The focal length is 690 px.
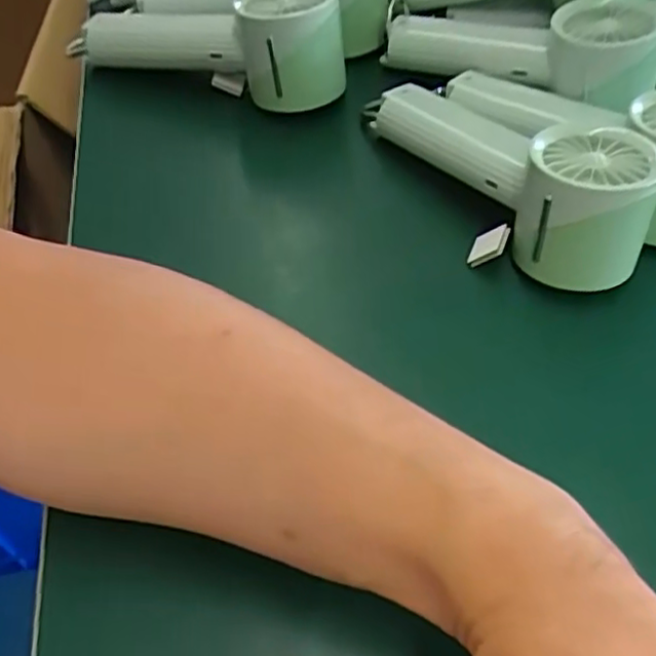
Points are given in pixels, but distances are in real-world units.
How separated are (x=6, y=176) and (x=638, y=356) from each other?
0.405 m

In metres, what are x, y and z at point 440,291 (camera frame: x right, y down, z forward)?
(0.060, -0.020, 0.365)

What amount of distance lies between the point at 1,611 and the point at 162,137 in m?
0.849

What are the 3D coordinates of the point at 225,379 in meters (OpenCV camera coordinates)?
(-0.033, 0.017, 0.224)

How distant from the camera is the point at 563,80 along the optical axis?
1.292ft

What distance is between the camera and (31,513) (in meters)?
0.902

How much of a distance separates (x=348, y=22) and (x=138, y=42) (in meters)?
0.134

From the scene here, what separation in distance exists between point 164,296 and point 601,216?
194mm

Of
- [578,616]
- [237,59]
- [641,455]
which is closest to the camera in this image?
[578,616]

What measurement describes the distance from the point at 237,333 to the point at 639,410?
22.0cm

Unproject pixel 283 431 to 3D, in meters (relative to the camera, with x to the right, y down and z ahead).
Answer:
(-0.014, 0.033, 0.217)

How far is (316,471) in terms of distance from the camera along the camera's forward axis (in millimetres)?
212

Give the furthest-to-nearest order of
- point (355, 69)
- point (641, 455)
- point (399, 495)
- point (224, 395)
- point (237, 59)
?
1. point (355, 69)
2. point (237, 59)
3. point (641, 455)
4. point (224, 395)
5. point (399, 495)

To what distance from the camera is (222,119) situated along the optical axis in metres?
0.451

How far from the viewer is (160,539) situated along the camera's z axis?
10.55 inches

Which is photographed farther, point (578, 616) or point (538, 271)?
point (538, 271)

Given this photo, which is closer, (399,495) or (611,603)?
(611,603)

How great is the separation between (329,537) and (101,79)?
377mm

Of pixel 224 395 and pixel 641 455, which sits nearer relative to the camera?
pixel 224 395

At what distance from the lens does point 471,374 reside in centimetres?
37.0

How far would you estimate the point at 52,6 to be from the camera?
0.534m

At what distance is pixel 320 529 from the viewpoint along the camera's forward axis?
0.212 metres

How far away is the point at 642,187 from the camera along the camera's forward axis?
298 millimetres
